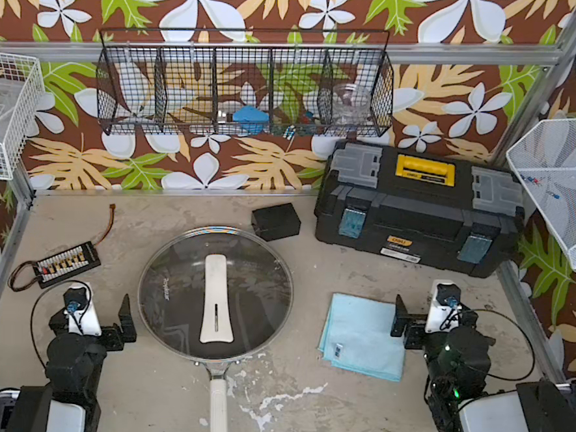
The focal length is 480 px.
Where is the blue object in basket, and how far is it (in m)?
(252, 119), 0.964 m
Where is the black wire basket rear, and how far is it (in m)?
(217, 81), 0.986 m
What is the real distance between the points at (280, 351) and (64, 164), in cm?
71.2
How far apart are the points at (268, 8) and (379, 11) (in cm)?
21.1
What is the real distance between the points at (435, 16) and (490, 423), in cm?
73.2
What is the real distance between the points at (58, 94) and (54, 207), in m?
0.31
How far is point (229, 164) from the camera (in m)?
1.22
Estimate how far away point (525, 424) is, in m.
0.52
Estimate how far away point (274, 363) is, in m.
0.94
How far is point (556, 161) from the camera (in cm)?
99.7
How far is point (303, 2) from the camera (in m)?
0.89
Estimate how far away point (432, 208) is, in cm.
97.4
